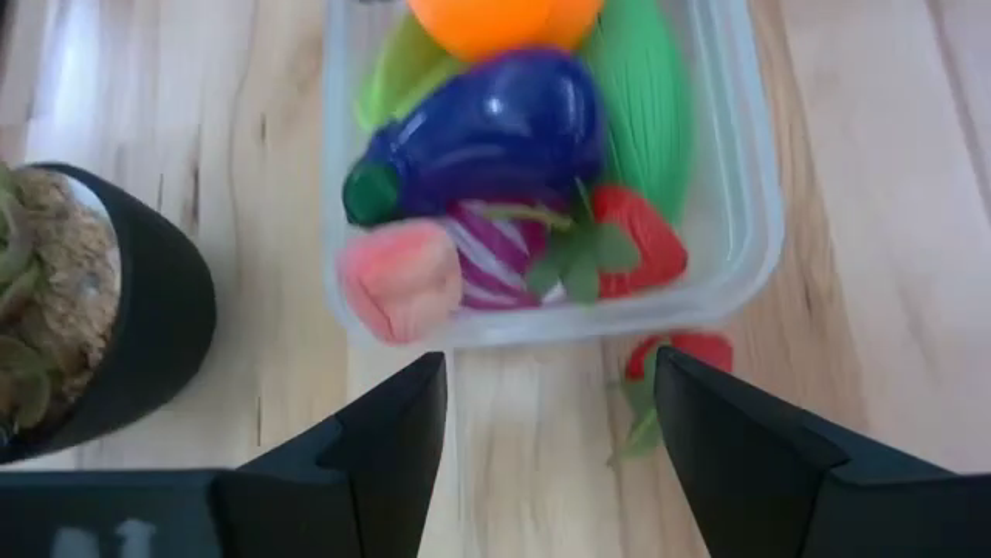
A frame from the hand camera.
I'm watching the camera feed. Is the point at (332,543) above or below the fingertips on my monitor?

Below

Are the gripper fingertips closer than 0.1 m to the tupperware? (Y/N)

Y

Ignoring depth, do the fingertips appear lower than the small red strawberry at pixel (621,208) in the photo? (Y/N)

Y

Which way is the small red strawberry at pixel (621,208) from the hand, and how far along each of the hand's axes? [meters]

Right: 0.018 m; up: 0.032 m; forward: 0.021 m

